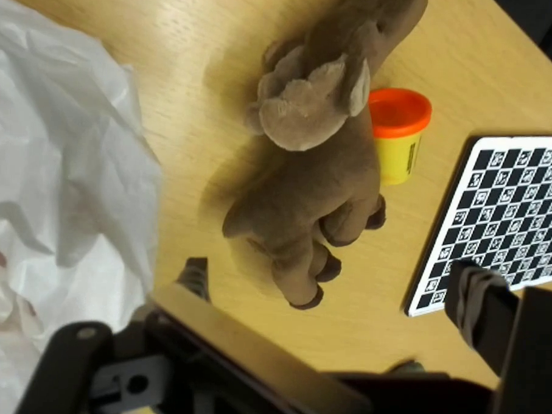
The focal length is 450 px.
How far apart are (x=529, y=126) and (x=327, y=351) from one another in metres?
0.30

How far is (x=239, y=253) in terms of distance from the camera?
1.136 feet

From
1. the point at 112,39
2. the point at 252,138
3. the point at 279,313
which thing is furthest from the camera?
the point at 279,313

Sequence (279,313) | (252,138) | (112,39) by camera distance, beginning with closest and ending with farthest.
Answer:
(112,39) → (252,138) → (279,313)

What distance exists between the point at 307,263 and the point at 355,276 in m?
0.12

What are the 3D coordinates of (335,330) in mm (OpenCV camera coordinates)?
(61, 128, 464)

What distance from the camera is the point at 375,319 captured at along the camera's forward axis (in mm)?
492

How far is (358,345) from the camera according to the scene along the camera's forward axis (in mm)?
502

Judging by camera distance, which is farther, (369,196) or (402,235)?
(402,235)

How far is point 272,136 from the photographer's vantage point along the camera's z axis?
0.24 m

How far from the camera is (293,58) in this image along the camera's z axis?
0.849ft

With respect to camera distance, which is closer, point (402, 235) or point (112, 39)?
point (112, 39)

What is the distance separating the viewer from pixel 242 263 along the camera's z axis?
35.4 cm

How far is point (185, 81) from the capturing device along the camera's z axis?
0.26 meters

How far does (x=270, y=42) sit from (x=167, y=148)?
3.55 inches

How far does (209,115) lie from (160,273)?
0.12m

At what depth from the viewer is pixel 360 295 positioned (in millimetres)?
455

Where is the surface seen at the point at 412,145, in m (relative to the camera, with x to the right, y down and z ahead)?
(0.091, -0.041, 0.305)

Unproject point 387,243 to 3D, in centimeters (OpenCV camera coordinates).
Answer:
(10.5, 3.5, 43.3)

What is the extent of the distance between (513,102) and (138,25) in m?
0.34

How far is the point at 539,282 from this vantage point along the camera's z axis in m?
0.63

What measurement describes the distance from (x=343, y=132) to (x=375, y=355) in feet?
1.14

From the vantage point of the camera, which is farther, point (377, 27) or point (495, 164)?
point (495, 164)
